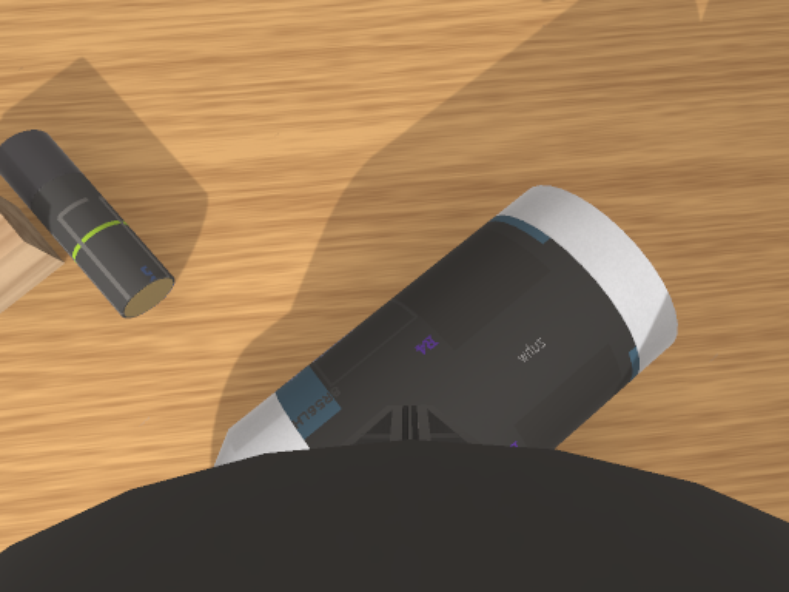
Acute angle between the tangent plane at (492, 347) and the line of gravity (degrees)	87
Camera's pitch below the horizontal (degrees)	79
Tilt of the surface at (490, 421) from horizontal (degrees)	20
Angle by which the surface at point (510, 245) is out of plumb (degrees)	51
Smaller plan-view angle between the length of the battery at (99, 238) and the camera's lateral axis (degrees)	47
